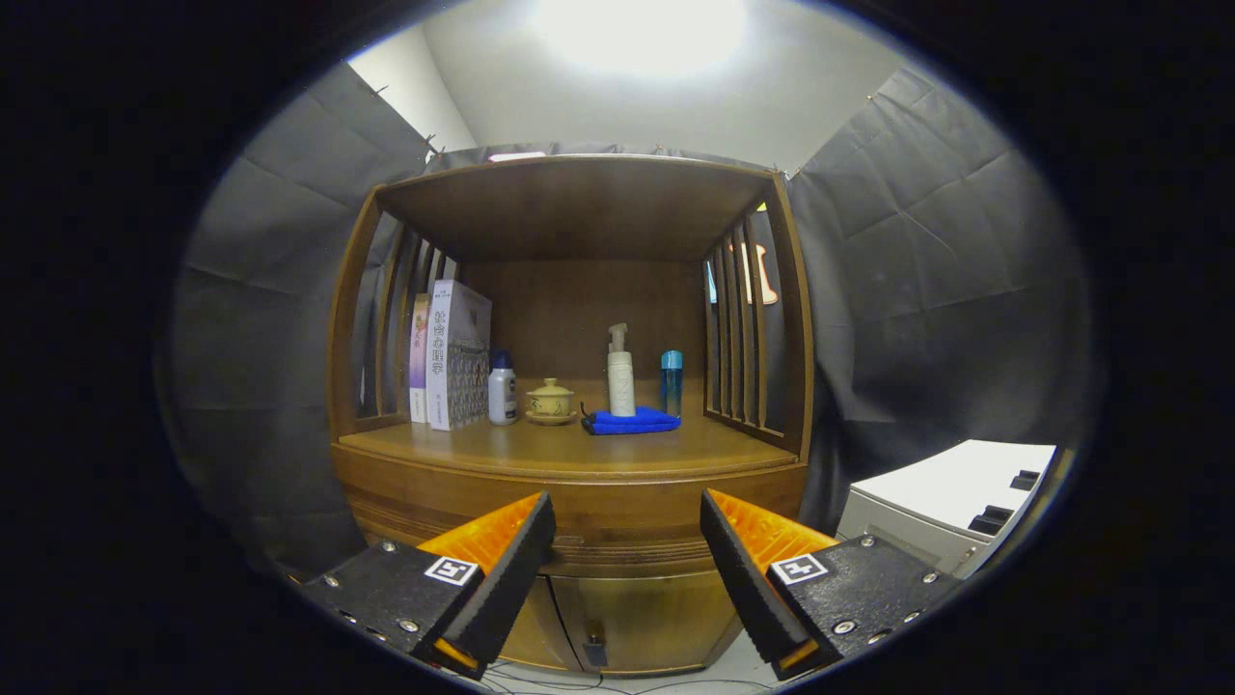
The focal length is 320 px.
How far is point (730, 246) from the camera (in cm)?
48.7
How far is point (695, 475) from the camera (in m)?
0.276
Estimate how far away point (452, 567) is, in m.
0.061
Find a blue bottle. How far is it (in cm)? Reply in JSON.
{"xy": [671, 360], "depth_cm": 53.7}
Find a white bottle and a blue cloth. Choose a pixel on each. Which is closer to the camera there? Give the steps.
White bottle: at (619, 358), depth ≈ 55.1 cm
Blue cloth: at (602, 423), depth ≈ 45.5 cm
Depths: 45.5 < 55.1
Answer: blue cloth
